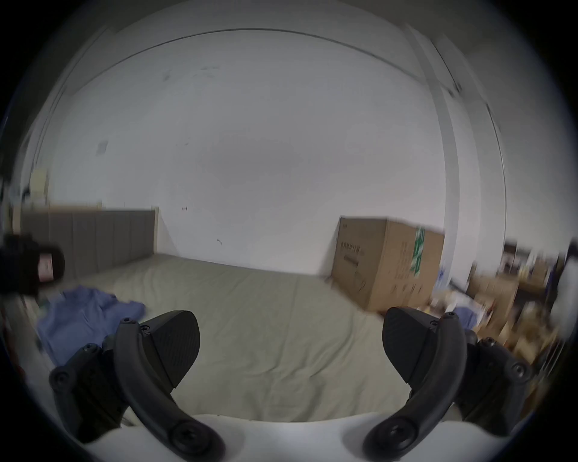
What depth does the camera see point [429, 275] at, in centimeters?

Roughly 84.9 centimeters.

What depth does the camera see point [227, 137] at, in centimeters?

Roughly 117.2 centimeters.

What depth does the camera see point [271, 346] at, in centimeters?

Roughly 46.8 centimeters.

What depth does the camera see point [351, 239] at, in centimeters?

Roughly 103.3 centimeters.

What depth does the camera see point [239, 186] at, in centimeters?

Roughly 123.0 centimeters.

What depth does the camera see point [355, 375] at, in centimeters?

Roughly 35.8 centimeters.

